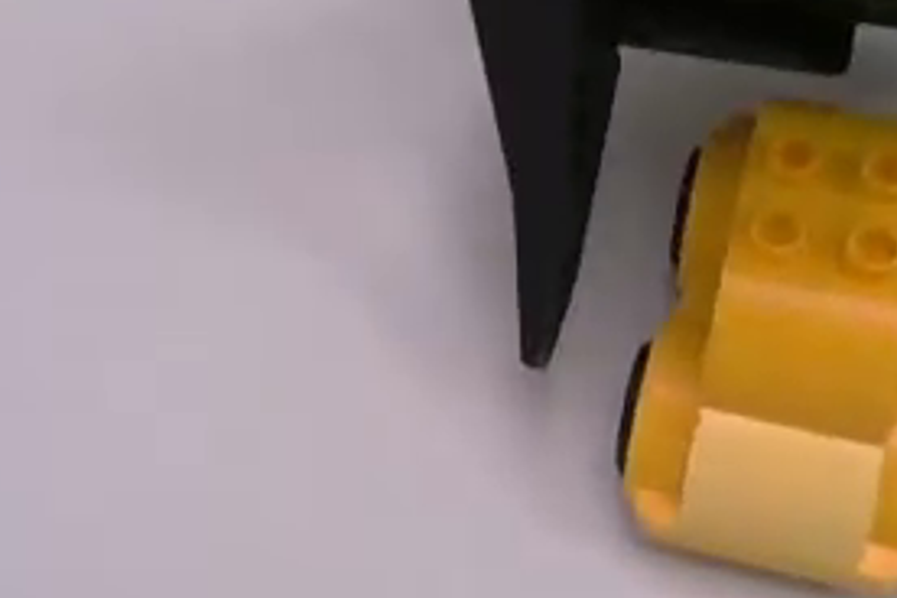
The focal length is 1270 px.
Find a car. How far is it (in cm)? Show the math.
Location: (814, 346)
Edges: (767, 574), (854, 110)
Size in pixels = √((854 − 767)² + (574 − 110)²) = 472 px
Physical size ≈ 8.4 cm
Distance from the camera = focal length × physical size ÷ size in pixels = 1270 × 8.4 ÷ 472 = 22.6 cm
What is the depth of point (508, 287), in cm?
28.0
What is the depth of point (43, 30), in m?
0.341
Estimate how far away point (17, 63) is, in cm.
33.5
